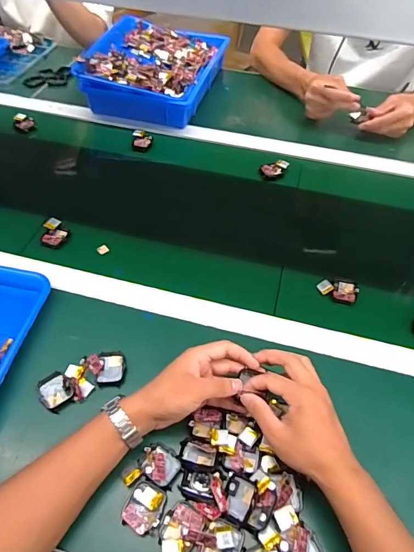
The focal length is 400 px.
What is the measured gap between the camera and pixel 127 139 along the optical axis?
0.818 m

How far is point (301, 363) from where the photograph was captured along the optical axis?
0.436 m

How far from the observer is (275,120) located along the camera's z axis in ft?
2.948

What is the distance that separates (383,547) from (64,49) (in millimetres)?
1218

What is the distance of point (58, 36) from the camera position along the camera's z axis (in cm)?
113.5

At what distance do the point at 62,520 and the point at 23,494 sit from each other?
1.82 inches

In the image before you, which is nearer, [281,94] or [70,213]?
[281,94]

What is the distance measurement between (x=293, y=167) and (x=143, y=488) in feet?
2.012

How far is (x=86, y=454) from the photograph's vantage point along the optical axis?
0.392 m

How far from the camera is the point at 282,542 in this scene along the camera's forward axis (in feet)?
1.289

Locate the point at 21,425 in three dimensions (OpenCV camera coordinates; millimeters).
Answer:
(-218, 176, 463)

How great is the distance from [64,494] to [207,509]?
0.473 ft

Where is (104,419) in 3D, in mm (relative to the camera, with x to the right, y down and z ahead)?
(-106, 149, 412)

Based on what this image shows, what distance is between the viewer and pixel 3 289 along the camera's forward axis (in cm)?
57.2

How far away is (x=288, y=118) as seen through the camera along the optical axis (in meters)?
0.905

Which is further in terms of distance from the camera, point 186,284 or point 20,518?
point 186,284

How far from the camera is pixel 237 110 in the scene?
2.952 feet

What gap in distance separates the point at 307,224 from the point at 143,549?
0.925 m

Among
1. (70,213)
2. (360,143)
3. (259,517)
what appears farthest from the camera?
(70,213)

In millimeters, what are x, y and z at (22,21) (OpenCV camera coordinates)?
(-498, -688, 1107)

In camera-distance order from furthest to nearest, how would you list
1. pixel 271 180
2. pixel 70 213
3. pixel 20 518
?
pixel 70 213
pixel 271 180
pixel 20 518

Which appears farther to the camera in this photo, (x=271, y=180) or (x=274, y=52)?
(x=274, y=52)

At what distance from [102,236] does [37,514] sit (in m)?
0.405
